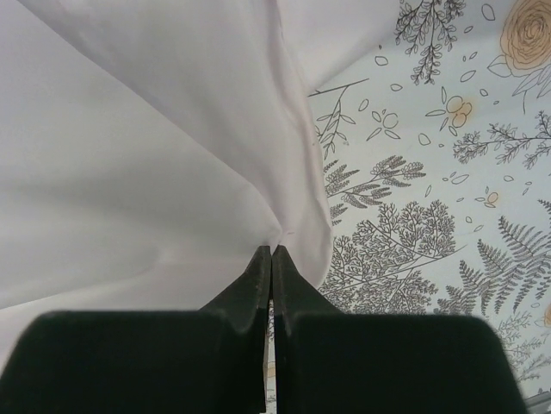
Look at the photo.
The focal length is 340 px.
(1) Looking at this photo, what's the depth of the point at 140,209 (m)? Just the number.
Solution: 0.159
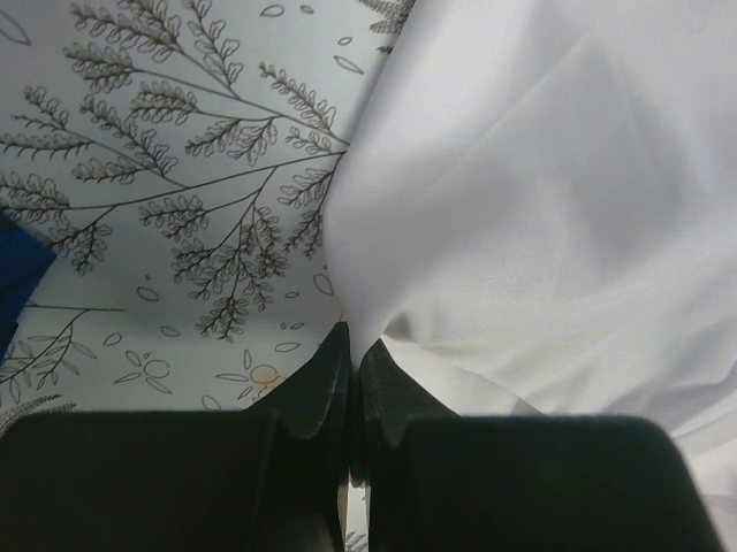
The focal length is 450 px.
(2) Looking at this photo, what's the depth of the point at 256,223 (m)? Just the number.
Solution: 0.141
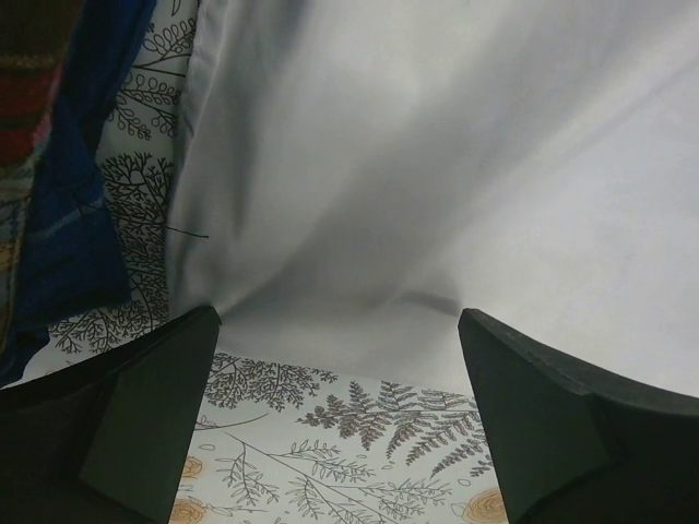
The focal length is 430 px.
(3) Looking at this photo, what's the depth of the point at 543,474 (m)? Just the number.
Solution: 0.089
